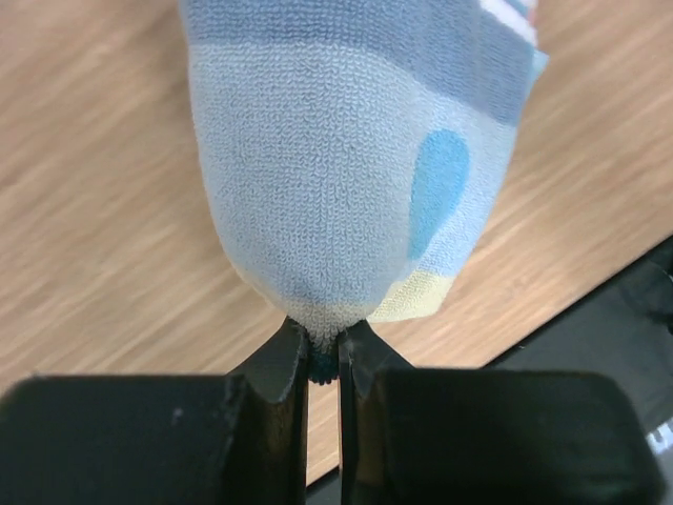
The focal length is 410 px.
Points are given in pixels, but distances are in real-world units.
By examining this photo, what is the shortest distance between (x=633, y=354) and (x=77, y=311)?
0.309 metres

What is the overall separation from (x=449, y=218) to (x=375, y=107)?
0.051 metres

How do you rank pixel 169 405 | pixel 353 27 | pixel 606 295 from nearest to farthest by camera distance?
pixel 169 405 < pixel 353 27 < pixel 606 295

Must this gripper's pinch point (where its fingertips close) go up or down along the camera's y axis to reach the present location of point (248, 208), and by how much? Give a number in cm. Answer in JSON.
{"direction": "up", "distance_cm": 3.0}

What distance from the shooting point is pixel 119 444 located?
0.030 meters

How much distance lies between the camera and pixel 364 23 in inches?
4.23

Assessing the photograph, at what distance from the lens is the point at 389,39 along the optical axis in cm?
11.1

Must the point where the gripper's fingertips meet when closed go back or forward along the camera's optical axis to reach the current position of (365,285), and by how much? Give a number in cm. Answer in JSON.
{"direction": "back", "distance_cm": 3.7}

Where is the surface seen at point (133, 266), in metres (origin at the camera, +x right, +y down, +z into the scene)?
(-0.098, 0.006, 0.197)

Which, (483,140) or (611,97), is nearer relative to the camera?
(483,140)

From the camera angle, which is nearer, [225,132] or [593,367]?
[225,132]

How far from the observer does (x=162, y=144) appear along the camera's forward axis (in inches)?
7.28

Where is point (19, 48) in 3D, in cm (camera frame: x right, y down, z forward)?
(-13.1, -8.5, 16.9)

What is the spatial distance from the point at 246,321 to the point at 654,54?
9.56 inches

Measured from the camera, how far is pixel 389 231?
11.6 cm

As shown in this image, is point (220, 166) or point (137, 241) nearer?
point (220, 166)

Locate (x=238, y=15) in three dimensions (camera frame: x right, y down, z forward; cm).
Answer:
(-2.6, -6.2, 10.6)

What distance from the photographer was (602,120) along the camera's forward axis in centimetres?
20.7

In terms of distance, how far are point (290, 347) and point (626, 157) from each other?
0.702 feet

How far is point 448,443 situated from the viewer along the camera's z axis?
31 millimetres

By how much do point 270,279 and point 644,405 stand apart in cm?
26.7

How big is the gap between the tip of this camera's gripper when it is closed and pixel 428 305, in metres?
0.045

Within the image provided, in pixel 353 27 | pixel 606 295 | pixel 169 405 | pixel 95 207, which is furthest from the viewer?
pixel 606 295

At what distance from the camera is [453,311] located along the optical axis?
0.738ft

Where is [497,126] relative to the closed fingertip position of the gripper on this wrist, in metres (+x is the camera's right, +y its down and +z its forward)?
(0.062, -0.065, 0.001)

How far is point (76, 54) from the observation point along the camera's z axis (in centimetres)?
17.1

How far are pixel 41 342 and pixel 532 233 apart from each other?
0.840ft
